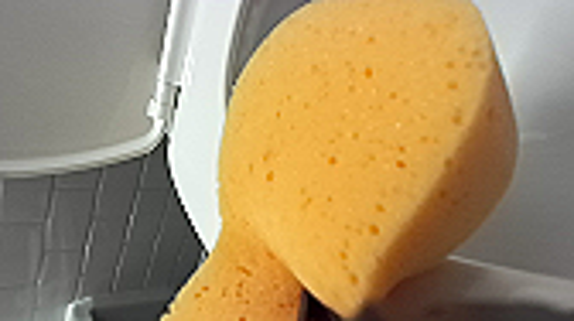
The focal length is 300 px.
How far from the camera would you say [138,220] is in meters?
0.73

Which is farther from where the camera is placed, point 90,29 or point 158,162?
point 158,162

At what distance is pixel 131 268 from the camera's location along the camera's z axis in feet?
2.60

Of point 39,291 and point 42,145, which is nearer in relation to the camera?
point 42,145

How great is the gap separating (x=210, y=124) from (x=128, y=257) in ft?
2.14

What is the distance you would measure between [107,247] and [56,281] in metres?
0.13

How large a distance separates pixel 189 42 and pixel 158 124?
0.308 feet

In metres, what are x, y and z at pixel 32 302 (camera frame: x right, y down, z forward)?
(-0.563, 0.319, 0.676)

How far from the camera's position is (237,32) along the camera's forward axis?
26.7cm

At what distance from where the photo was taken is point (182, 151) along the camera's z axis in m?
0.30

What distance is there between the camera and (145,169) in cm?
67.6

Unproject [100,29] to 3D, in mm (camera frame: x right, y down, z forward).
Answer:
(-173, -130, 288)

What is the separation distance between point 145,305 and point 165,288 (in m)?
0.08

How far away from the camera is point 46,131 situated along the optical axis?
0.955 ft

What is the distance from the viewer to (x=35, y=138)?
288mm

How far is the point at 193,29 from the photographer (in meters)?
0.30

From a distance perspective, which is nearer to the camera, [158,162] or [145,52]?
[145,52]

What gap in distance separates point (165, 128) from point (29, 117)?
4.84 inches

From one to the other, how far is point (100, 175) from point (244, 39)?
1.667ft

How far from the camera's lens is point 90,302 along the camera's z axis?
2.454 ft

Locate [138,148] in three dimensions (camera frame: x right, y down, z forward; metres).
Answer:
(-0.154, -0.016, 0.326)
